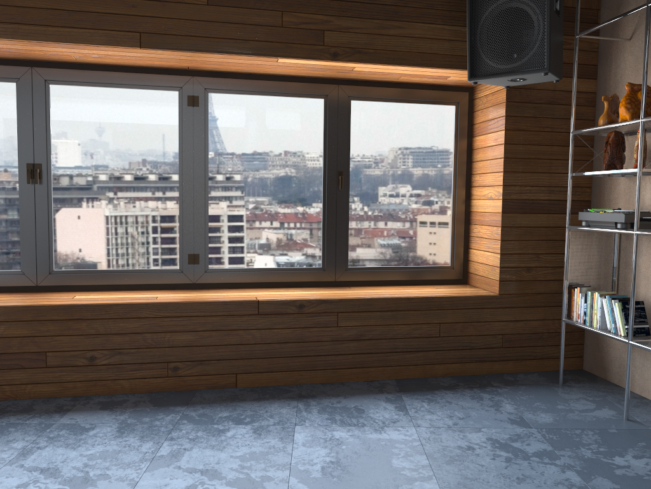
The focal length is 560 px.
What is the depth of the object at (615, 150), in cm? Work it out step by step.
Edges: (615, 130), (613, 169)
Actual size ≈ 22.8 cm
Size in pixels = √((615 − 613)² + (169 − 130)²) = 39 px
Depth = focal length × actual size ÷ size in pixels = 560 × 22.8 ÷ 39 = 327.4 cm
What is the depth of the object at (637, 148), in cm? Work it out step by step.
Edges: (639, 130), (636, 168)
Actual size ≈ 20.9 cm
Size in pixels = √((639 − 636)² + (168 − 130)²) = 38 px
Depth = focal length × actual size ÷ size in pixels = 560 × 20.9 ÷ 38 = 308.0 cm
